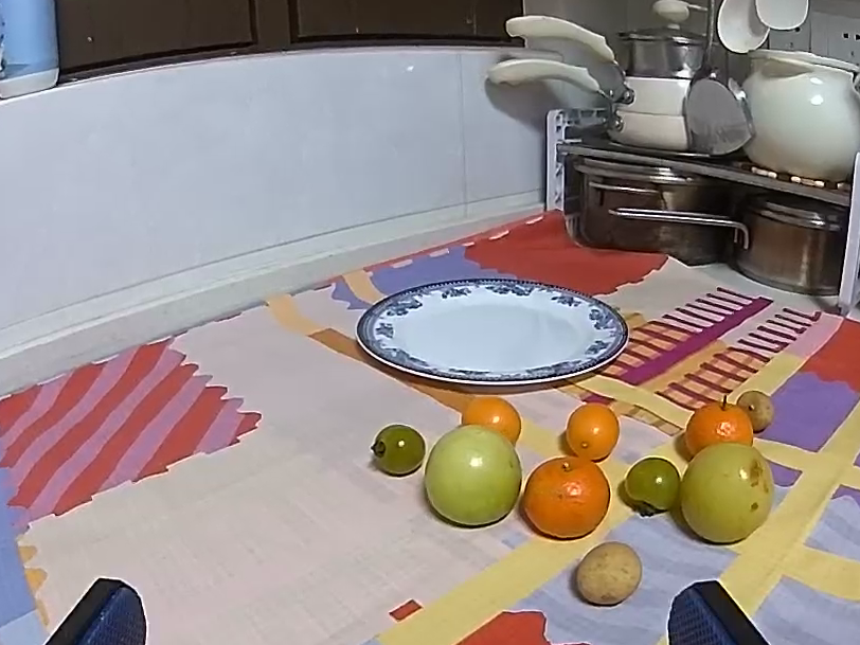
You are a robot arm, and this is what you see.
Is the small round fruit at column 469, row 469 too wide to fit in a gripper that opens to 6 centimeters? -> No.
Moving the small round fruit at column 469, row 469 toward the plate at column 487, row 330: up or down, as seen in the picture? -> Up.
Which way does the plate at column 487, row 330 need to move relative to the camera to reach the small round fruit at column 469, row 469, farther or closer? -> Closer.
